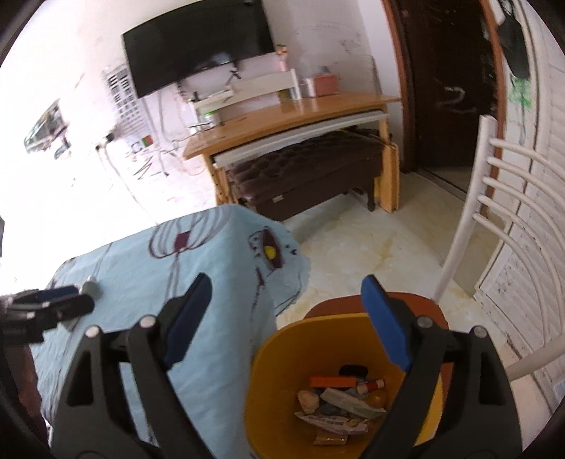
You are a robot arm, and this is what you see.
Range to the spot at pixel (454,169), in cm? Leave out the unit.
152.5
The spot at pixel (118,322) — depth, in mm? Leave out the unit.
183
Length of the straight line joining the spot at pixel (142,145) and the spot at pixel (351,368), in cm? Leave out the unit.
166.6
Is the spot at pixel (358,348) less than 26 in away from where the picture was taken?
yep
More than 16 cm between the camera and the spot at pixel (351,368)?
yep
